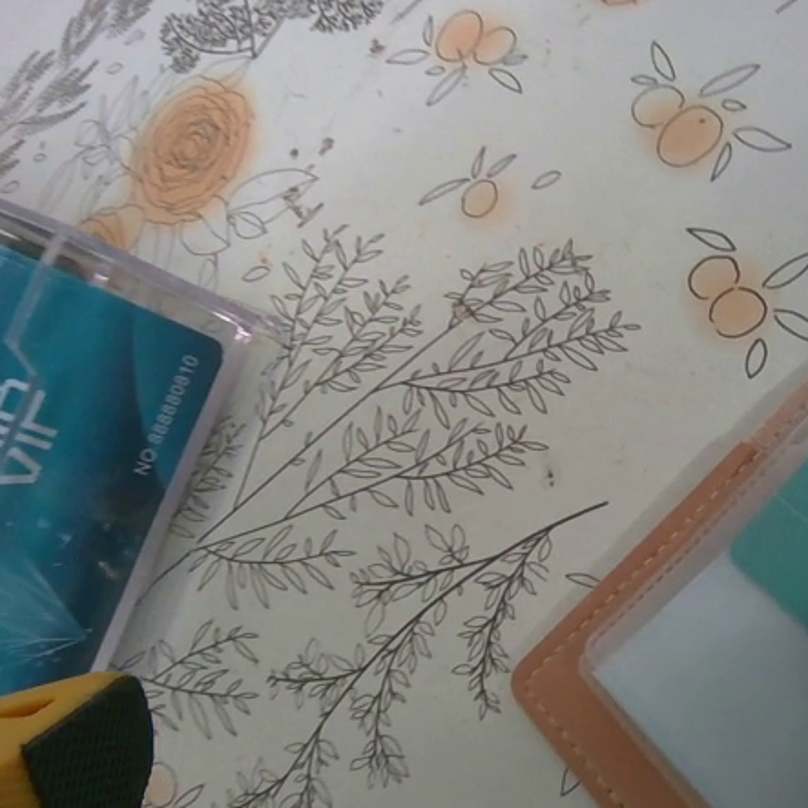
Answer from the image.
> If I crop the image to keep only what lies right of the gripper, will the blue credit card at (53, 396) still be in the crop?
no
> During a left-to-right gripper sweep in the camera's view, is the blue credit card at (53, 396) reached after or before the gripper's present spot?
before
